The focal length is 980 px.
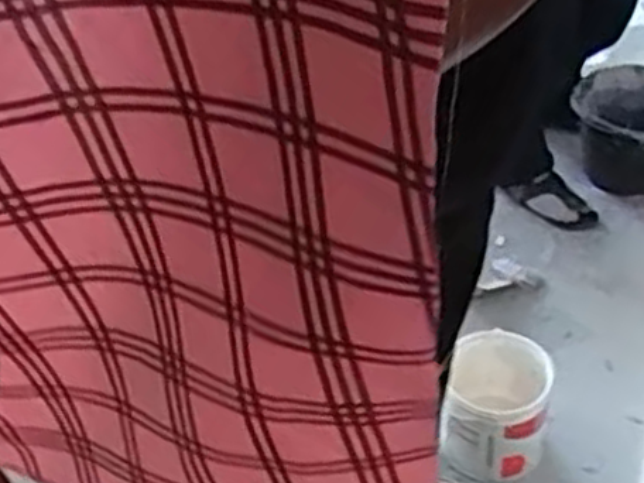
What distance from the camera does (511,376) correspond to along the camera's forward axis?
1.79 meters

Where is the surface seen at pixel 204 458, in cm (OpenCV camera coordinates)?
(-6.6, 12.1, 54.1)

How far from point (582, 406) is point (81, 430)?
1.55 meters

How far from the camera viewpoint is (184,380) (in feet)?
1.67

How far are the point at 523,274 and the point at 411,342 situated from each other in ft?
5.85

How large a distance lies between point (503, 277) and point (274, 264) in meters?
1.79

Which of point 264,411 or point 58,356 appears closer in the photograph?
point 264,411

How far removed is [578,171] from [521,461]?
3.207 ft

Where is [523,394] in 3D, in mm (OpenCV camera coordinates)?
(378, 288, 1829)

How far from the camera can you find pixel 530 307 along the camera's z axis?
2112 millimetres

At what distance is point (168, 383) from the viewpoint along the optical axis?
0.52m

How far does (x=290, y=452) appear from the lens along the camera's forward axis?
19.71 inches

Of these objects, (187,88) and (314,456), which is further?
(314,456)

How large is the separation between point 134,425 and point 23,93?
0.23 meters

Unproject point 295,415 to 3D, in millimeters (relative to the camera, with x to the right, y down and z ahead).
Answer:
(-13, 85, 473)

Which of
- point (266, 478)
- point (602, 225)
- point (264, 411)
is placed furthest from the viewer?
point (602, 225)

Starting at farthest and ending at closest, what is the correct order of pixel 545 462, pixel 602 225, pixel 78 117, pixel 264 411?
pixel 602 225 > pixel 545 462 > pixel 264 411 > pixel 78 117

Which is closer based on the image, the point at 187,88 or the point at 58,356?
the point at 187,88

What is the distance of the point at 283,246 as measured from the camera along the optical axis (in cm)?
40.7

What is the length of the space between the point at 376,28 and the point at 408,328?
5.45 inches

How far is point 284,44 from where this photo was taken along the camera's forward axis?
346 millimetres

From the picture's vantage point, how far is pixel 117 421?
583mm

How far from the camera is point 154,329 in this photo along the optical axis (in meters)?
0.51
